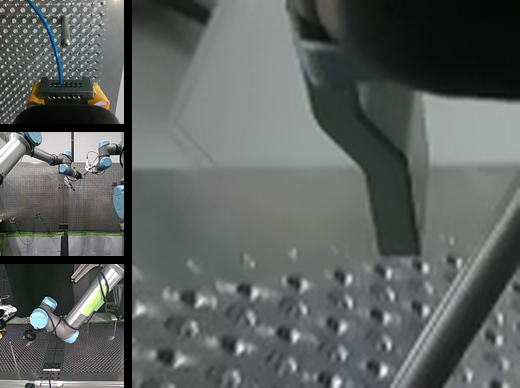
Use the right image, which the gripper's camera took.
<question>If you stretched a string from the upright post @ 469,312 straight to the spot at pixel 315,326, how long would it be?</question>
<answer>Close to 8.3 cm.</answer>
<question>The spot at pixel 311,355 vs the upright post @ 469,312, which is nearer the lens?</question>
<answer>That's the upright post @ 469,312.</answer>
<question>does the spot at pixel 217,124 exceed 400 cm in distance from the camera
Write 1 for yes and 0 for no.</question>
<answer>0</answer>
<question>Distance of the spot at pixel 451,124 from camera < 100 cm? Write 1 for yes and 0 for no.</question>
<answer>0</answer>
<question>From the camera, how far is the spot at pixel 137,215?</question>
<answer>33.7 cm or so.</answer>
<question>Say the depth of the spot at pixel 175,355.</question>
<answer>The spot at pixel 175,355 sits about 28.9 cm away.</answer>
